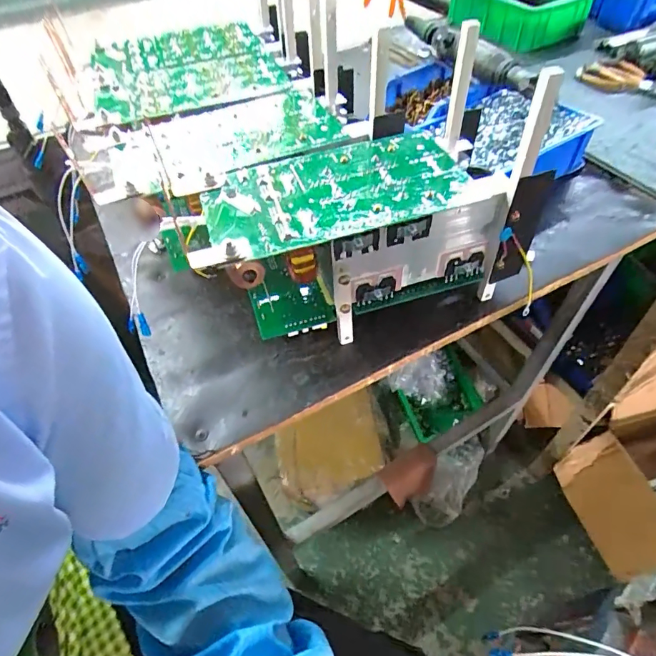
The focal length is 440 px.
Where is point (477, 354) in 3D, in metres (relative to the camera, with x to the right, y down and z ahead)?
(0.336, 0.060, 0.987)

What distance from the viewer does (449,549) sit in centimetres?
101.2

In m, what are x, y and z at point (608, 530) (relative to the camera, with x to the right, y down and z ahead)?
(0.604, 0.437, 0.948)

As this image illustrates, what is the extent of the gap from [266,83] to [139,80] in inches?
6.33

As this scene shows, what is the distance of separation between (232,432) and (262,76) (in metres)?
0.417

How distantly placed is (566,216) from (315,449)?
28.24 inches

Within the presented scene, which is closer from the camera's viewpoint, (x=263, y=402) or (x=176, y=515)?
(x=176, y=515)

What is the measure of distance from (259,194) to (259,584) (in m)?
0.316

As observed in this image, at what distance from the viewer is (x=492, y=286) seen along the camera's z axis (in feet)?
1.504

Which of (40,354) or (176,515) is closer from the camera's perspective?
(40,354)

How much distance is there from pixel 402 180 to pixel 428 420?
0.881 meters

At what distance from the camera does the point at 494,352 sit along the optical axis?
3.142ft

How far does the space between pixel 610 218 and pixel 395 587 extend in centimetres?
85.3

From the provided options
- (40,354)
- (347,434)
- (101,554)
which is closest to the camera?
(40,354)

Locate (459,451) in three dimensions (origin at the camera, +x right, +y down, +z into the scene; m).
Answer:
(0.334, 0.312, 1.115)

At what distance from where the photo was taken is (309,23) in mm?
510

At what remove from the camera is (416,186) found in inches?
14.76

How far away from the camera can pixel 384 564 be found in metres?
1.000

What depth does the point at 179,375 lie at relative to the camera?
16.75 inches

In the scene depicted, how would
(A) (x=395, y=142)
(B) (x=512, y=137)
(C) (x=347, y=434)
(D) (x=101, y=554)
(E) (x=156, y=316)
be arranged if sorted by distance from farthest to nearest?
(C) (x=347, y=434), (B) (x=512, y=137), (E) (x=156, y=316), (A) (x=395, y=142), (D) (x=101, y=554)

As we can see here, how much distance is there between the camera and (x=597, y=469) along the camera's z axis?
96.9 centimetres

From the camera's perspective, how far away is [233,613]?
1.050 feet

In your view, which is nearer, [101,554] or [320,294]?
[101,554]
